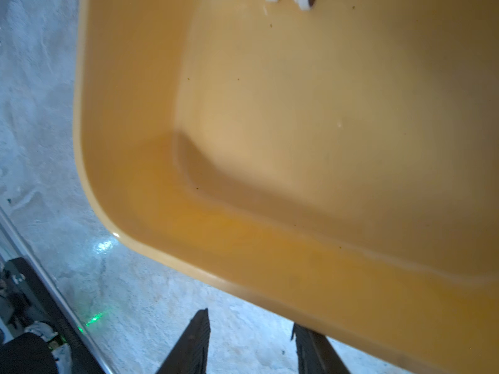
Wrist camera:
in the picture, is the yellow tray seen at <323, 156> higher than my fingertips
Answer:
yes
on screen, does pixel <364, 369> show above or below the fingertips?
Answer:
below
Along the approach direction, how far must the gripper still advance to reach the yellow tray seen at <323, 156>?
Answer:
0.064 m
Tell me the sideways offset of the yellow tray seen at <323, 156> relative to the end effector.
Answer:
0.046 m right
